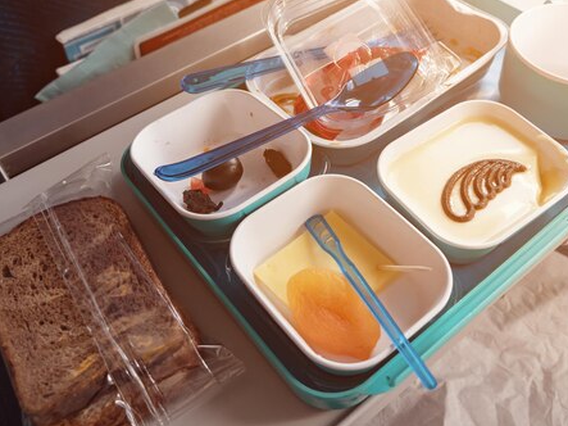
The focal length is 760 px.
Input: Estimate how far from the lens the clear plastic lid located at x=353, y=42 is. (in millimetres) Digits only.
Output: 460
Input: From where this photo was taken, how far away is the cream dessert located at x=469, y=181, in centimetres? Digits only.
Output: 40.1
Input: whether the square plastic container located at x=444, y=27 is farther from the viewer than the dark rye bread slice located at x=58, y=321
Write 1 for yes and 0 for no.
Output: 1
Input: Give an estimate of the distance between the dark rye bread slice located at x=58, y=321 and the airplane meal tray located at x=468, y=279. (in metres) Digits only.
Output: 0.199
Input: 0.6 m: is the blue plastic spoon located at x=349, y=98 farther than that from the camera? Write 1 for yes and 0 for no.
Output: 0
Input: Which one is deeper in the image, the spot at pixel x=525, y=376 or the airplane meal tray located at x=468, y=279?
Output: spot at pixel x=525, y=376
